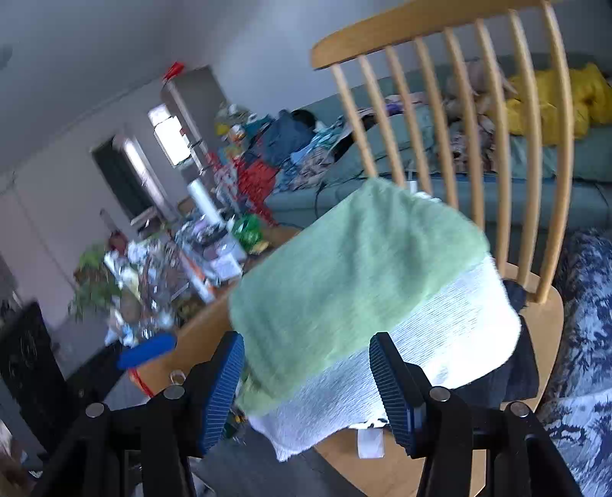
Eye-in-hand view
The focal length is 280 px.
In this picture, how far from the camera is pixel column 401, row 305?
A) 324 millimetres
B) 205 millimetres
B

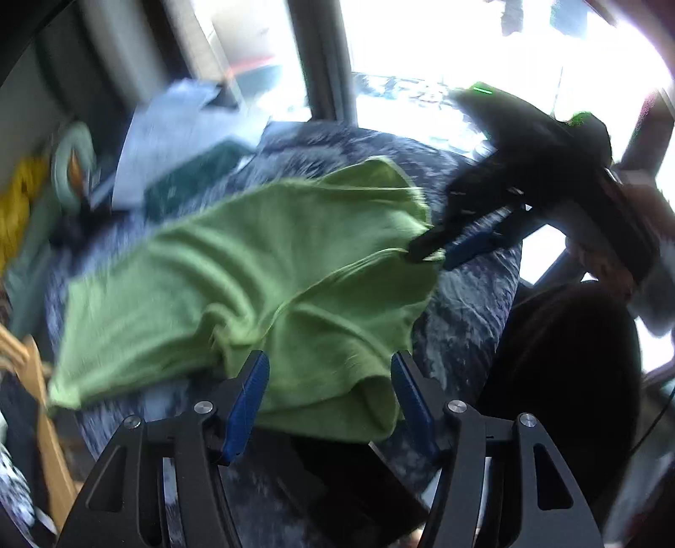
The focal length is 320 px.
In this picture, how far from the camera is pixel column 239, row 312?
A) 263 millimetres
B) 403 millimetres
A

